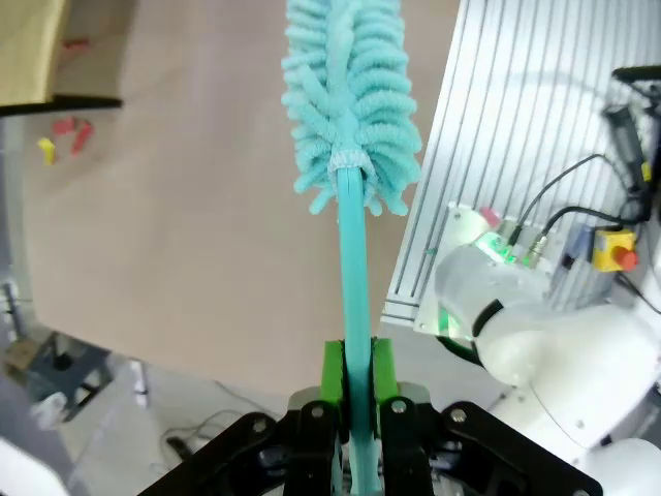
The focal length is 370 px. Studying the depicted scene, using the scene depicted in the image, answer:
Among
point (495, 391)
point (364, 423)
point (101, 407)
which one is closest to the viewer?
point (364, 423)

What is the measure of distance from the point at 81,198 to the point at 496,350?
0.597 metres

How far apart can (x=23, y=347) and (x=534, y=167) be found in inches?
98.79

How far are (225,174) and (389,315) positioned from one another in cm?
38.7

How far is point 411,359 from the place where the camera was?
5.247 ft

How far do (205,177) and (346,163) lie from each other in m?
0.361

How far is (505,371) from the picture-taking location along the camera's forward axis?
0.412 metres

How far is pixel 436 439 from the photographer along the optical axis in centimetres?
9.3

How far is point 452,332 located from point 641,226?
0.469m

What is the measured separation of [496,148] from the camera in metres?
0.559

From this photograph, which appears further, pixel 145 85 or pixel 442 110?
pixel 442 110

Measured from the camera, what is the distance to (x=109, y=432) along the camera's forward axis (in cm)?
188.3

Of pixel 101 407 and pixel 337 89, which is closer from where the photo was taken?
pixel 337 89

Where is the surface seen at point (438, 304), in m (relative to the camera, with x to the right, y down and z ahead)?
(0.187, 0.089, 0.648)

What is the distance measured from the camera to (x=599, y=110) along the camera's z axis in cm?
52.4

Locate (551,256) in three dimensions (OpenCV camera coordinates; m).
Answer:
(0.397, 0.005, 0.607)

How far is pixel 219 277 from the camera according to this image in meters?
0.495

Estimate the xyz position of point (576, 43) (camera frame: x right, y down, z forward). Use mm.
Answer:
(430, -371, 487)

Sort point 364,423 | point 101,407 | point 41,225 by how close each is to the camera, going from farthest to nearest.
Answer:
point 101,407 > point 41,225 > point 364,423

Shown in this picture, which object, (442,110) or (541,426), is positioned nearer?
(541,426)

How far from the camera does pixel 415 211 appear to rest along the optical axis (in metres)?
0.598

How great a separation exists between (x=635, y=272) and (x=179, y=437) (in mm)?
2182

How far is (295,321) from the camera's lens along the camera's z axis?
51.7 cm
